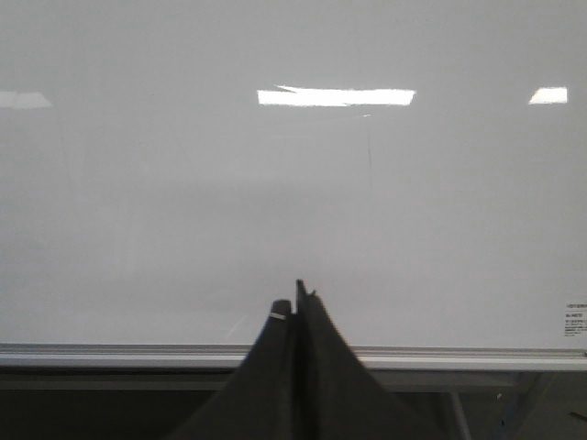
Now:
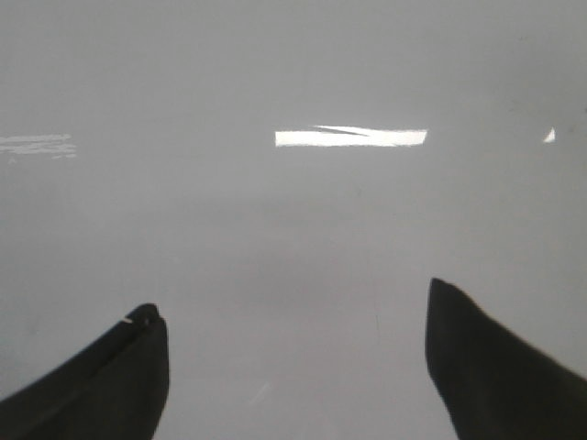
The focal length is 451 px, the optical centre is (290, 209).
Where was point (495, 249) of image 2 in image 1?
[515, 68]
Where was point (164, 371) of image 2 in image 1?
on the gripper
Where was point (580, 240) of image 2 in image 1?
out of view
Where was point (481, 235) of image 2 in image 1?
[499, 49]
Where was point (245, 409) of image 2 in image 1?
[211, 267]
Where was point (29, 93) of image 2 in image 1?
out of view
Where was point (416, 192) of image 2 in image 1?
out of view
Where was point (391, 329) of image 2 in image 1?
[385, 169]
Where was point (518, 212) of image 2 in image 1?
[544, 19]
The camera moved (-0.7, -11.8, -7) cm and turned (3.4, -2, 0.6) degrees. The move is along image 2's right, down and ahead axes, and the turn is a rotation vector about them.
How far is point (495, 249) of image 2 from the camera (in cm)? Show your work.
Same point in image 1: (515, 68)
Lens distortion: small
Without the rotation = (515, 68) rotated by (-3.4, 2, -0.6) degrees = (530, 92)
Disparity in y = 92 - 249 = -157 px
Pixels from centre = 92 - 209 = -117 px
Depth = (focal length * move down - pixels from centre * move ahead) / disparity = (451 * (-11.8) - (-117) * (-7)) / (-157) = (-5321.8 - 819) / (-157) = -6140.8 / (-157) = 39.1 cm
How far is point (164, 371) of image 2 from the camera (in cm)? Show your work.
Same point in image 1: it moves with the camera, so can't triangulate
Estimated depth ~ 11.3 cm
